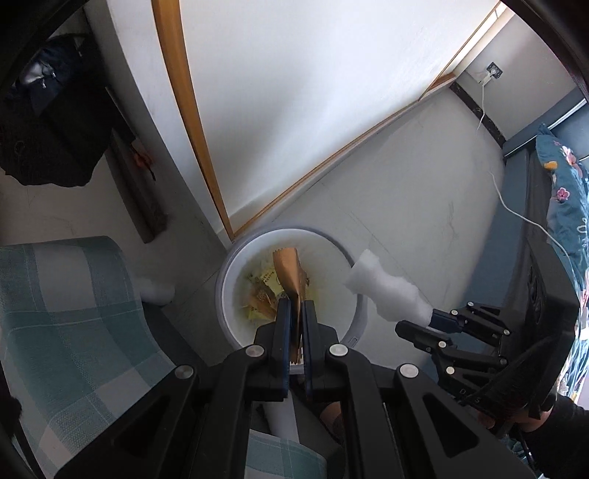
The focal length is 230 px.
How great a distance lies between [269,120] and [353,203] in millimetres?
444

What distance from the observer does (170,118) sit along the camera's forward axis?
0.093 metres

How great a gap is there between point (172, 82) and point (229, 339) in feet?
0.859

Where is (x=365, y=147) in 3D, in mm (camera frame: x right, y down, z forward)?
(221, -320, 626)

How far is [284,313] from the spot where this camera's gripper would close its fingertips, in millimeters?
27

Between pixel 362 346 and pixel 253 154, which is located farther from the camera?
pixel 362 346

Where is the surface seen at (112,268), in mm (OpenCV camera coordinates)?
(-223, 21, 214)

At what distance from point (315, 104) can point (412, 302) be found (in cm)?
22.0

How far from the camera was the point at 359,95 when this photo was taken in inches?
10.26

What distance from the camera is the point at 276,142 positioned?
0.734 ft

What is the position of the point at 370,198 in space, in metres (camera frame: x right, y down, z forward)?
(0.212, -0.145, 0.592)

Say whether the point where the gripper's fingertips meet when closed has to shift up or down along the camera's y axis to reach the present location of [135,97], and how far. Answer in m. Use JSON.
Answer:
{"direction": "up", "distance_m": 0.110}

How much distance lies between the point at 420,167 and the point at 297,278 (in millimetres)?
747

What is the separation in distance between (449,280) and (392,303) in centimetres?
57.2

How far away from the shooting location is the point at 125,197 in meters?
0.471

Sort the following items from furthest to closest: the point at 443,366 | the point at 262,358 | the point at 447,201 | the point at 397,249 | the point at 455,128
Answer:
the point at 455,128 → the point at 447,201 → the point at 397,249 → the point at 443,366 → the point at 262,358

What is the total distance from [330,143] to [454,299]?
0.602m

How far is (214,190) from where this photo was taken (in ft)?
0.663

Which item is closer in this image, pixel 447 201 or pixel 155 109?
pixel 155 109

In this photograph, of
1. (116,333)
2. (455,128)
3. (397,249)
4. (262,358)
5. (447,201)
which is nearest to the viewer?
(262,358)

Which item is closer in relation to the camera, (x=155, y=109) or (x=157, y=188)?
(x=155, y=109)

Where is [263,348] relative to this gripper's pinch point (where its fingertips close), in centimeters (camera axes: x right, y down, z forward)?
(-1.1, 0.2, -5.1)

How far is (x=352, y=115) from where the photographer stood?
316 millimetres

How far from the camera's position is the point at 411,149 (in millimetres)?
662

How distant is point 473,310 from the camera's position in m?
0.164

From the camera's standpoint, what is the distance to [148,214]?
0.468 m

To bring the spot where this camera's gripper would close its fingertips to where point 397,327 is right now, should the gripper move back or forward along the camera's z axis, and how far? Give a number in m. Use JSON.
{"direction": "forward", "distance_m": 0.048}
